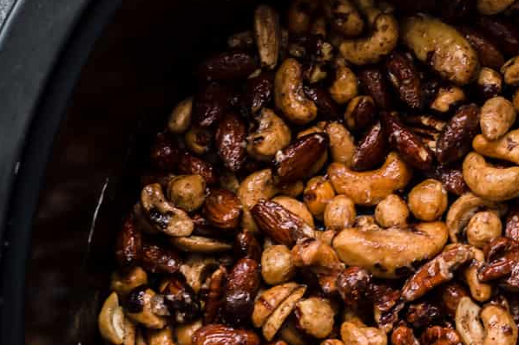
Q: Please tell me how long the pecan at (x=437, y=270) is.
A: ~3.0 cm
